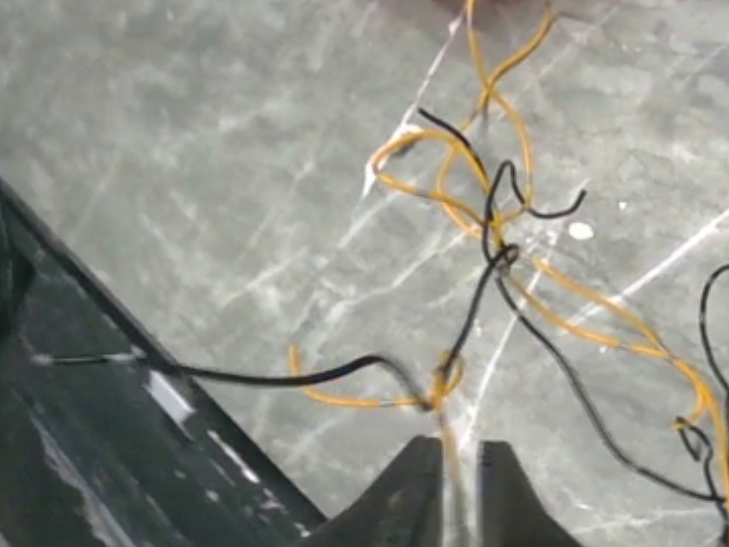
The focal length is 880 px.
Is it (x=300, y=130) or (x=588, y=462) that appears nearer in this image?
(x=588, y=462)

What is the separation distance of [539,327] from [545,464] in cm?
4.3

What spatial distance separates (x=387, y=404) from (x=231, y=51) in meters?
0.171

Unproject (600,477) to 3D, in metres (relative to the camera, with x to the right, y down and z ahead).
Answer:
(0.071, 0.061, 0.252)

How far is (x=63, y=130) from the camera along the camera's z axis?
0.456 m

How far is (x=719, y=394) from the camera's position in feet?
0.767

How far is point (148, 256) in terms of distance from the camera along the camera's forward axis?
1.317 feet

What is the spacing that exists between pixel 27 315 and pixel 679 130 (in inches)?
12.75

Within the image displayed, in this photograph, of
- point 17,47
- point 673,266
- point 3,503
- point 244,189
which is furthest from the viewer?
point 17,47

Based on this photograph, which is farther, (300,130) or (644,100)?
(300,130)

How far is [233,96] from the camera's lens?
1.254 ft

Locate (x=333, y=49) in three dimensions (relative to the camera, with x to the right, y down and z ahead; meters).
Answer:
(-0.010, -0.085, 0.351)

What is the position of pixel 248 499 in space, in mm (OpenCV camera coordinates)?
(-43, 87, 340)

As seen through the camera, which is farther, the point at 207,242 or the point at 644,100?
the point at 207,242

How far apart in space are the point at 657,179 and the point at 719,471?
0.289 feet

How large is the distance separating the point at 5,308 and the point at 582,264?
301 millimetres

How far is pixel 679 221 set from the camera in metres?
0.251

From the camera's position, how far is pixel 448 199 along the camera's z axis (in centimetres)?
30.4

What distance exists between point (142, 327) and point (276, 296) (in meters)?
0.079

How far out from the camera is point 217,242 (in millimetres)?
375

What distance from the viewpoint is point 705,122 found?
251 millimetres

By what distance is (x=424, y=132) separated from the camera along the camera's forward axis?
12.44 inches

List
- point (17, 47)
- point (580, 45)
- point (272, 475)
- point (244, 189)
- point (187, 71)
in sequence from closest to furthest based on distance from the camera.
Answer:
point (580, 45) < point (272, 475) < point (244, 189) < point (187, 71) < point (17, 47)
